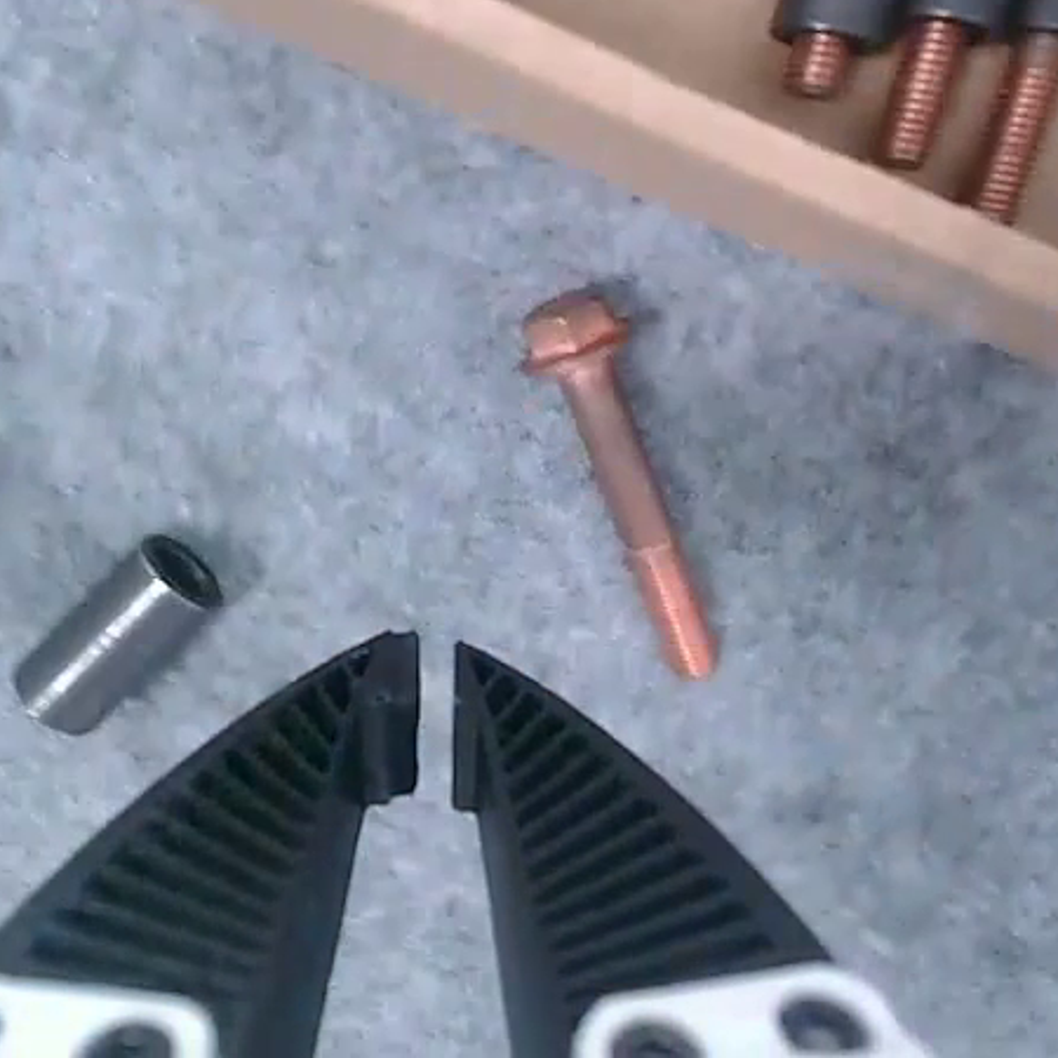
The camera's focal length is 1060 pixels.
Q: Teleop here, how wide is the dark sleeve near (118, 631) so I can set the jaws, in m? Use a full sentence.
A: The dark sleeve near (118, 631) is roughly 0.017 meters across.
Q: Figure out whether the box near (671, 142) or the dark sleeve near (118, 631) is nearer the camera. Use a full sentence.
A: Depth-wise, of the dark sleeve near (118, 631) and the box near (671, 142), the nearer is the box.
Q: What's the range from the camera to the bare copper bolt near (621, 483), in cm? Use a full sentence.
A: The camera is separated from the bare copper bolt near (621, 483) by 18.6 centimeters.
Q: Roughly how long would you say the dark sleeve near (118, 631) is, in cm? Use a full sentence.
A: The maximum extent of the dark sleeve near (118, 631) is roughly 3.8 centimeters.
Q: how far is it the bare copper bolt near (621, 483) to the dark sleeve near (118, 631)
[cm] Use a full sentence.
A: The segment joining the bare copper bolt near (621, 483) and the dark sleeve near (118, 631) has a length of 8.9 centimeters.
